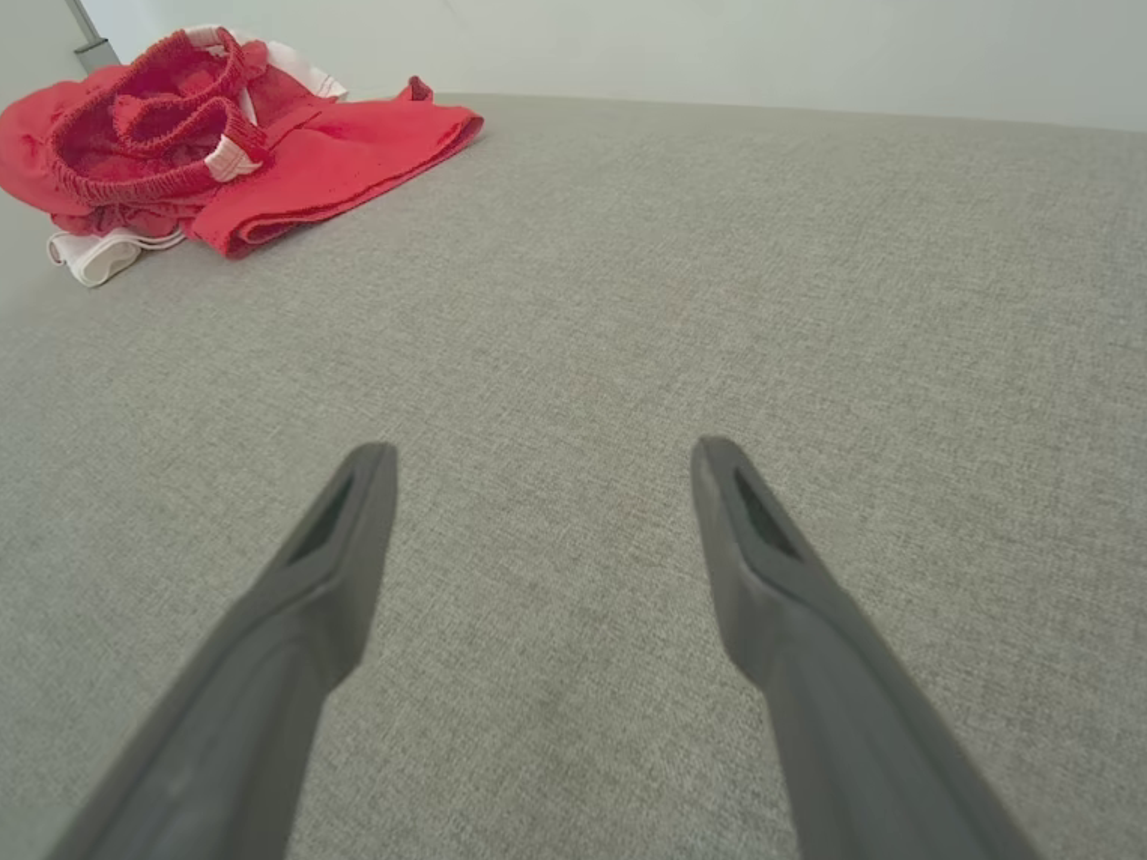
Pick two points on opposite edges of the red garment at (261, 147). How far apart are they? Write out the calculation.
Actual span ≈ 23.4 cm
Endpoints: (5, 109), (418, 171)
Apparent span = √((418 - 5)² + (171 - 109)²) = 418 px
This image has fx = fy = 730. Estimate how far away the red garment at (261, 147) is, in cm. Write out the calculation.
Depth = focal length · actual span / apparent span = 730 · 23.4 / 418 = 40.9 cm
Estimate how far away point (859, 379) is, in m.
0.21
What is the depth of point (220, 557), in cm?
23.1
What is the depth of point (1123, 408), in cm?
18.5
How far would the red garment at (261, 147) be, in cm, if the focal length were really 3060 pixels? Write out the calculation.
Depth = focal length · actual span / apparent span = 3060 · 23.4 / 418 = 171.3 cm
